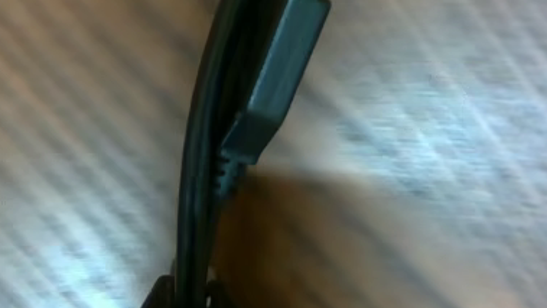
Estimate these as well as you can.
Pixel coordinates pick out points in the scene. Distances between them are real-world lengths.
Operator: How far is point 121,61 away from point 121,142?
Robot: 16mm
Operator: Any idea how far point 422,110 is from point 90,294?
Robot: 76mm
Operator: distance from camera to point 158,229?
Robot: 94mm
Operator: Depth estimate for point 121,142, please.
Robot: 90mm
